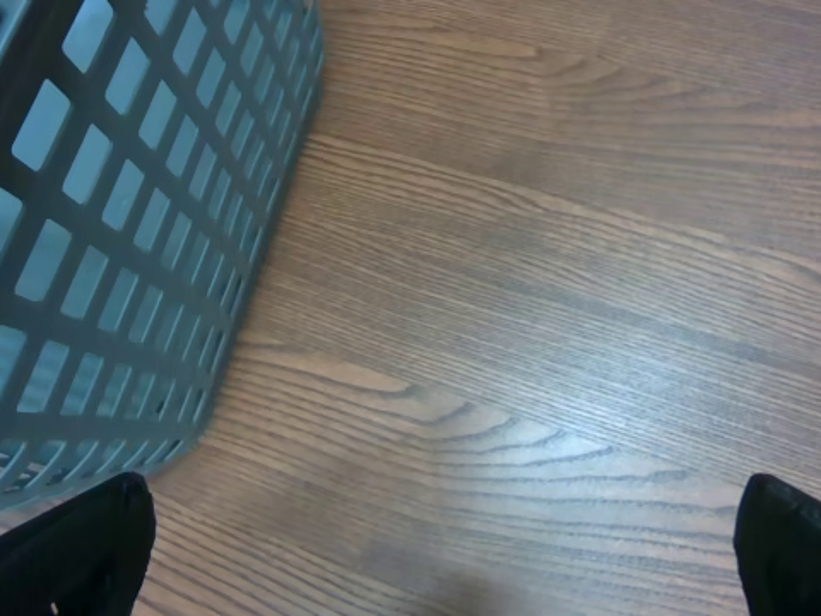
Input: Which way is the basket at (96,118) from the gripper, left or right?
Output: Going by the photo, left.
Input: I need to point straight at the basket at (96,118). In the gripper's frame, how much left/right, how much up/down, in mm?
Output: Move the gripper 112 mm left and 49 mm up.
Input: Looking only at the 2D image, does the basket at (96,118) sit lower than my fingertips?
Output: No.
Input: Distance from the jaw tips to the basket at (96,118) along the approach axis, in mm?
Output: 120 mm in the pointing direction.
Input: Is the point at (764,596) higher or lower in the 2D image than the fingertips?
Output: In the 2D image, the point at (764,596) appears lower than the fingertips.
